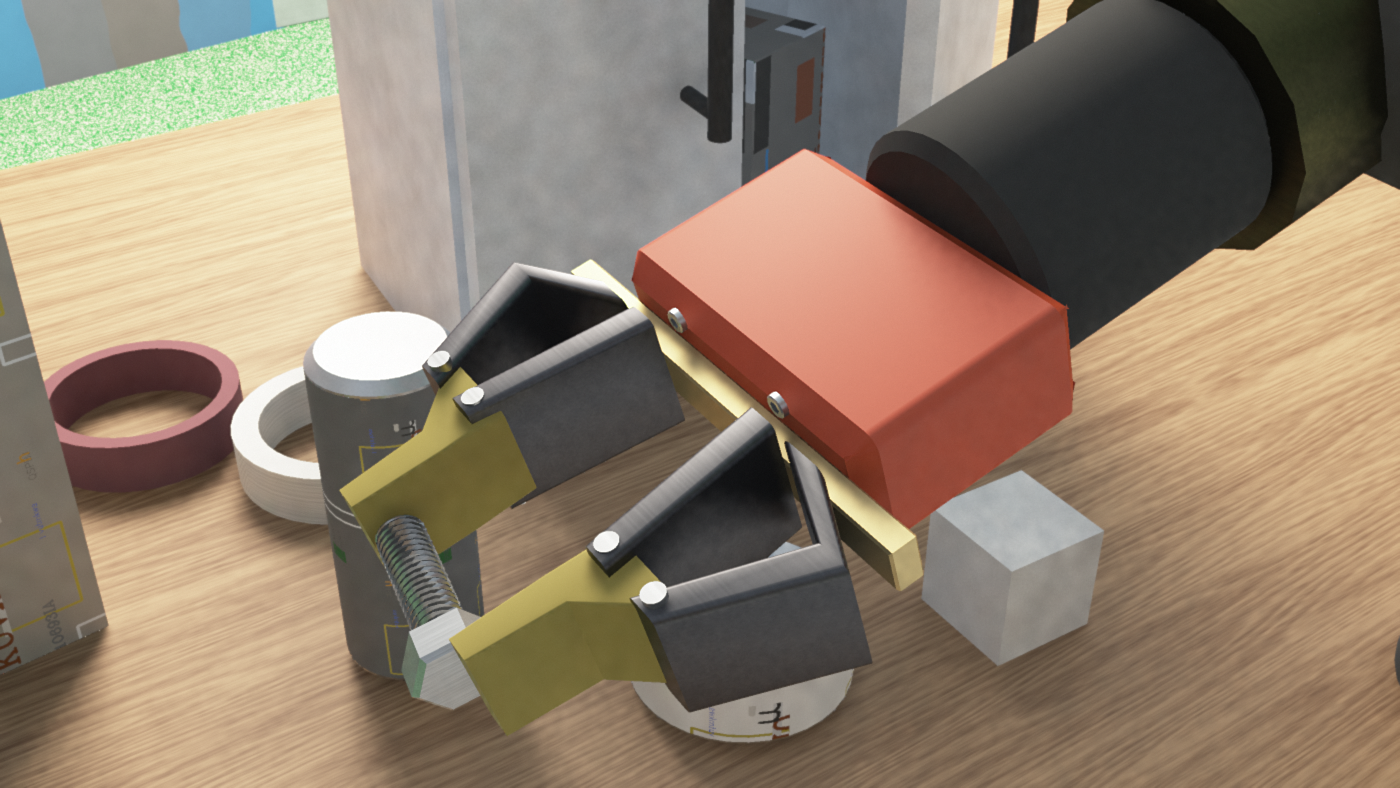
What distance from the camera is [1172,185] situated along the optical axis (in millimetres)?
297

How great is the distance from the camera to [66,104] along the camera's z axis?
2786mm

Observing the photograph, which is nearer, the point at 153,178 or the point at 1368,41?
the point at 1368,41

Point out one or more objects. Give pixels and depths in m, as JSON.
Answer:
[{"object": "block", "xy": [1011, 566], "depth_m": 0.566}]

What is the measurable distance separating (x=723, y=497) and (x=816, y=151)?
0.580m

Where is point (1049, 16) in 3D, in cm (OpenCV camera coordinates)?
(27.6, -29.8, 121.5)

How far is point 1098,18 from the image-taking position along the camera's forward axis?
313 mm

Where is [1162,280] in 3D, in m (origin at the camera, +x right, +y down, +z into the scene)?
(0.094, -0.023, 0.312)

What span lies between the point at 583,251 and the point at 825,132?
0.842ft

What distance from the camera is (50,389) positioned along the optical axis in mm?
705

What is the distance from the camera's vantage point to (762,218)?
314mm

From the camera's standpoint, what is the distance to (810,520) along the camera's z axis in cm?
25.5

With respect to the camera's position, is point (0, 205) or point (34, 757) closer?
point (34, 757)

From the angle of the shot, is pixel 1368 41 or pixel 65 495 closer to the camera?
pixel 1368 41

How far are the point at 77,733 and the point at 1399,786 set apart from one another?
1.541ft

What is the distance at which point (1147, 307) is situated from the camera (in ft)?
2.701

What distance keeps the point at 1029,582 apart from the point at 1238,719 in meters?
0.090

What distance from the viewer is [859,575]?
0.634 metres
